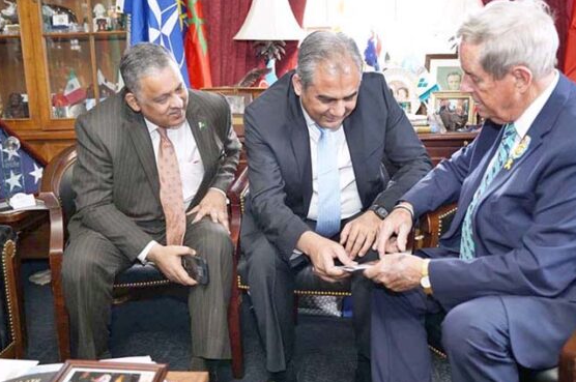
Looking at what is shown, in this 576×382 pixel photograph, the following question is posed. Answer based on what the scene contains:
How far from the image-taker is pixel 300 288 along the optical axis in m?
2.12

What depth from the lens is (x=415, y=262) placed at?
1.64m

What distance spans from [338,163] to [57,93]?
5.97 feet

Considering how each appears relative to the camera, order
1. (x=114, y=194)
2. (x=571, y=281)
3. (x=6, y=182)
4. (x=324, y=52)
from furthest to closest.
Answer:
1. (x=6, y=182)
2. (x=114, y=194)
3. (x=324, y=52)
4. (x=571, y=281)

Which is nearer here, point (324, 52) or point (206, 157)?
point (324, 52)

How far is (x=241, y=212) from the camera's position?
7.52 ft

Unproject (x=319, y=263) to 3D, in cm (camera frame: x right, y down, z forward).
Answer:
(9, 21, 186)

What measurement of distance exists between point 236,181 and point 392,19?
1.59 m

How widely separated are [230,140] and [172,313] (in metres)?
0.84

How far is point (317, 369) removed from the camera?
2295 millimetres

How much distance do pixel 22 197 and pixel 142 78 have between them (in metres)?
0.87

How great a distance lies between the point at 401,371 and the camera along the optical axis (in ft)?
5.81

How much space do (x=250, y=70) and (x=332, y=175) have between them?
1.26 metres

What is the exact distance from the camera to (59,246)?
2.20 metres

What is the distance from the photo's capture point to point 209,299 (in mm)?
2073

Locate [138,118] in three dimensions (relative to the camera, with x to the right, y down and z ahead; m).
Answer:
(-0.53, -0.26, 2.28)

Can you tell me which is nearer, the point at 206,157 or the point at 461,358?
the point at 461,358

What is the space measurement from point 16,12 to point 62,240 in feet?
5.29

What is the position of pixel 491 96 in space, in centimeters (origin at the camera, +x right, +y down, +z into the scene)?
(52, -24, 159)

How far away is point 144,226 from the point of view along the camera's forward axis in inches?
91.9

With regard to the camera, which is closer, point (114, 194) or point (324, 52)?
point (324, 52)

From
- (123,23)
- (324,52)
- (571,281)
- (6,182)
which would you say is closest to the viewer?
(571,281)

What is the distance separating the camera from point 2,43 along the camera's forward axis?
10.9 feet
